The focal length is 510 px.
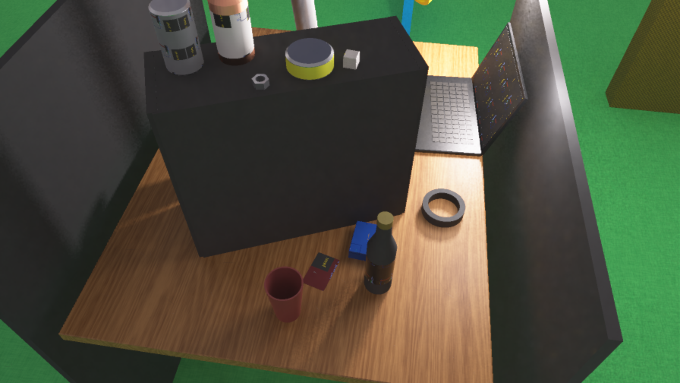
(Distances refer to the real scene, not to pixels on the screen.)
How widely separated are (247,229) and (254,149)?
0.241 metres

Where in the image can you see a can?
(310, 58)

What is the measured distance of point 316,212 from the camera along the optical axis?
3.736 ft

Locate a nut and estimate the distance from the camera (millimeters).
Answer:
(260, 81), 884 millimeters

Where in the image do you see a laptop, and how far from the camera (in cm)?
(473, 103), 148.8 cm

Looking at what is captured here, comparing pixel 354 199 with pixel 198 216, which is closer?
pixel 198 216

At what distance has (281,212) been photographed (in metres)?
1.106

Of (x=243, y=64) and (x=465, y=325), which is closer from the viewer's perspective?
(x=243, y=64)

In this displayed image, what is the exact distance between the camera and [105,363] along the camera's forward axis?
4.495 ft

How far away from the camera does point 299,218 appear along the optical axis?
3.736 ft

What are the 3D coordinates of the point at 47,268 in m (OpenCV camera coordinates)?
(-0.622, 0.164, 1.082)

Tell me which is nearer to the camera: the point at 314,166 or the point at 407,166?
the point at 314,166

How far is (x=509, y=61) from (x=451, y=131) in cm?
23.2

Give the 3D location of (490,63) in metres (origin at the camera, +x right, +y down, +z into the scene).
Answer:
(0.431, -0.366, 1.456)

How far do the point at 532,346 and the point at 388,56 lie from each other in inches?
25.17

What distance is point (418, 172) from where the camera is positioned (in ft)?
4.346

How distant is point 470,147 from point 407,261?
40.4cm

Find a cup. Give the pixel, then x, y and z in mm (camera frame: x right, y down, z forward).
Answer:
[284,289], at (-114, 202, 1052)

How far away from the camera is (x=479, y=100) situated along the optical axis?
4.793 ft

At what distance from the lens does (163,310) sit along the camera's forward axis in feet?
3.500

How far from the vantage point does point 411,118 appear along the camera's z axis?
0.998 meters
